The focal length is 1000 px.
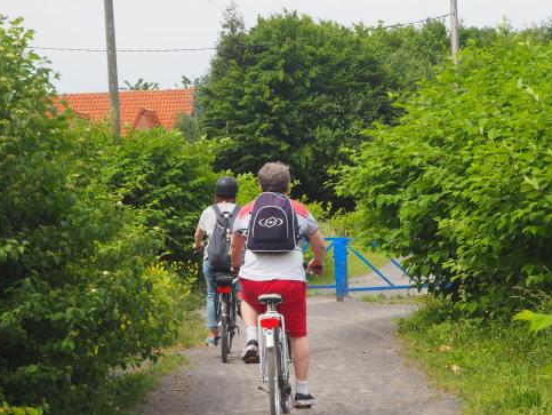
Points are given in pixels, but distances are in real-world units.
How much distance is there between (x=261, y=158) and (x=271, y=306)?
112 ft

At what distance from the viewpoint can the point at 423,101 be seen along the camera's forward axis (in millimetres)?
12090

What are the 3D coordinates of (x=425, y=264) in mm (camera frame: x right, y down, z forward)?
(1668, 637, 11150)

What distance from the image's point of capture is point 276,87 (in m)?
41.8

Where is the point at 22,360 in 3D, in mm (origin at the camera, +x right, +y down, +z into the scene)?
(-1721, 1039, 6852)

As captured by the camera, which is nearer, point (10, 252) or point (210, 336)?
point (10, 252)

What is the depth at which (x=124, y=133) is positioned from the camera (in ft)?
66.6

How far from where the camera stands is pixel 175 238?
18.6 m

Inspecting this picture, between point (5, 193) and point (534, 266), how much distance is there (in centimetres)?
474

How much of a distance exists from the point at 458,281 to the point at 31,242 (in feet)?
19.7

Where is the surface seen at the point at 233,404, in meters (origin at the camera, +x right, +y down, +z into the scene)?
(-0.34, 1.59, 8.12)

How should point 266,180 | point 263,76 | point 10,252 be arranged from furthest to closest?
point 263,76, point 266,180, point 10,252

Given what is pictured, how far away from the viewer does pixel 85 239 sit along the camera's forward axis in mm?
7091

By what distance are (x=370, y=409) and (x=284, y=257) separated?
1.43 metres

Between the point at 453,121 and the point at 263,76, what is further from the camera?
the point at 263,76

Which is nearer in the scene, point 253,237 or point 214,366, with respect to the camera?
point 253,237

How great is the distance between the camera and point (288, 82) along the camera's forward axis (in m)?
41.8

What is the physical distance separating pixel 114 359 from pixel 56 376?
2.11ft

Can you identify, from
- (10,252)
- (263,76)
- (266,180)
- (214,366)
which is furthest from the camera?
(263,76)

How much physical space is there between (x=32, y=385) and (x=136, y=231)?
4.87 ft

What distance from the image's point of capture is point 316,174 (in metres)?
42.3

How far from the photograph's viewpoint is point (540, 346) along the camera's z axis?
8.64 metres

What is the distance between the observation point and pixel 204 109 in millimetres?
43973
